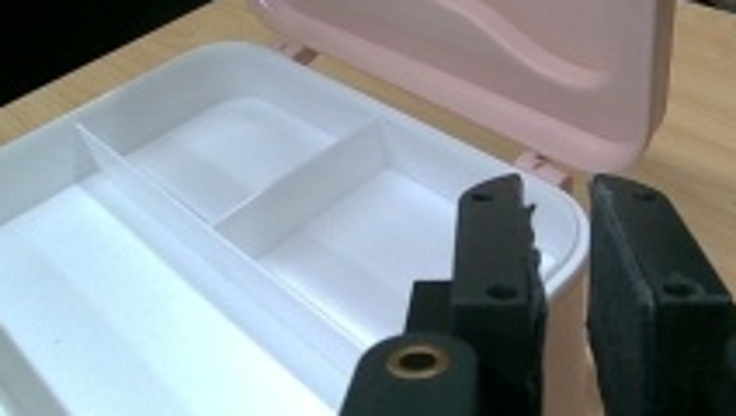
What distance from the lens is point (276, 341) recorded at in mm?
246

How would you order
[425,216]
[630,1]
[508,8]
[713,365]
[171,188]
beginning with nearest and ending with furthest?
[713,365]
[630,1]
[508,8]
[425,216]
[171,188]

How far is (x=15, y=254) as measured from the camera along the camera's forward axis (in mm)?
310

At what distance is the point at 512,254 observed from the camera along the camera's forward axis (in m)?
0.085

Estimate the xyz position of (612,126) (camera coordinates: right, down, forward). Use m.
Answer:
(0.077, -0.026, 0.228)

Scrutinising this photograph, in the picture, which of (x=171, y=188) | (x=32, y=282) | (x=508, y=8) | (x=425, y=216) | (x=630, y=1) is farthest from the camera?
(x=171, y=188)

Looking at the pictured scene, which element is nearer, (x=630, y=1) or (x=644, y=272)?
(x=644, y=272)

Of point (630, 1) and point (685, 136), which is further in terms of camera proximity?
point (685, 136)

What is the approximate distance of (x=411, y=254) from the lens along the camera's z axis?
261mm

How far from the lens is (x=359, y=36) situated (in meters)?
0.317

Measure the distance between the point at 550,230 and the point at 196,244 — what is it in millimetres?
125

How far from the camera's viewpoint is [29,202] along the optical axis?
32.8 cm

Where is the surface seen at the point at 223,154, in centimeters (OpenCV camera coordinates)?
(-5.8, -2.3, 33.0)

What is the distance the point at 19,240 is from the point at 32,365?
0.224 feet

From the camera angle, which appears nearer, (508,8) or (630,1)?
(630,1)

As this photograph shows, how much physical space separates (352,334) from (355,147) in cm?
7.7

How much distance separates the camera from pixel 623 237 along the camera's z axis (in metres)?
0.086

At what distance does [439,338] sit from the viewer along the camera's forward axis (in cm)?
7.3

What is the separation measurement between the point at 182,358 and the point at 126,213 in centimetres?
8.5

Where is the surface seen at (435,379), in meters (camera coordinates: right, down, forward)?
(0.006, 0.015, 0.067)

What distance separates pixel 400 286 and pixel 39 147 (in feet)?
0.541

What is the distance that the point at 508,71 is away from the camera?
0.253m

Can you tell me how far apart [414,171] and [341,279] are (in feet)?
0.168
